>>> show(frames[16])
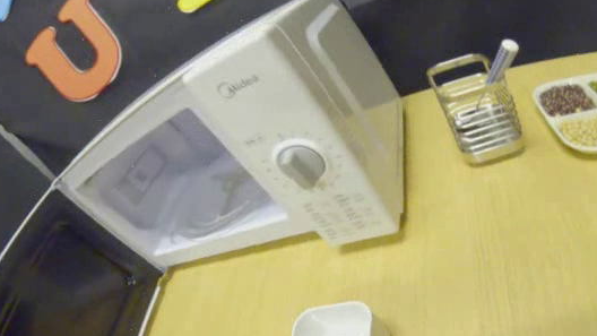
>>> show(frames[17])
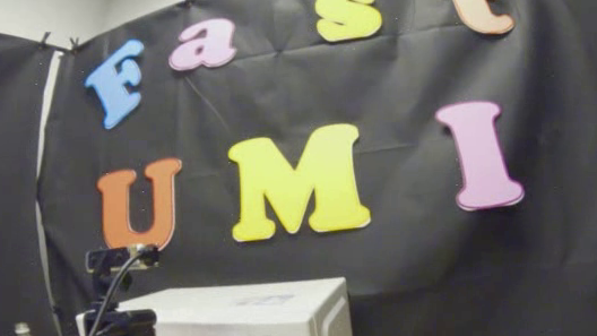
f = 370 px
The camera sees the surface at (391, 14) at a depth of 1015 millimetres.
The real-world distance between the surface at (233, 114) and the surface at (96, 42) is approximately 904 millimetres.
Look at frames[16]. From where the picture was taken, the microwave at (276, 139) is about 290 millimetres away.
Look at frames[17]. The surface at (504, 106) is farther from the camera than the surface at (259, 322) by 413 millimetres.
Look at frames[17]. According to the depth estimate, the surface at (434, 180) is 823 millimetres from the camera.
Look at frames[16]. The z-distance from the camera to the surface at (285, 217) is 404 millimetres.
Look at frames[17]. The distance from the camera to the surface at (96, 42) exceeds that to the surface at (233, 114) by 302 millimetres.
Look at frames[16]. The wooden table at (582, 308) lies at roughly 186 millimetres from the camera.
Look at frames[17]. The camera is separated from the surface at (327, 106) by 988 millimetres.
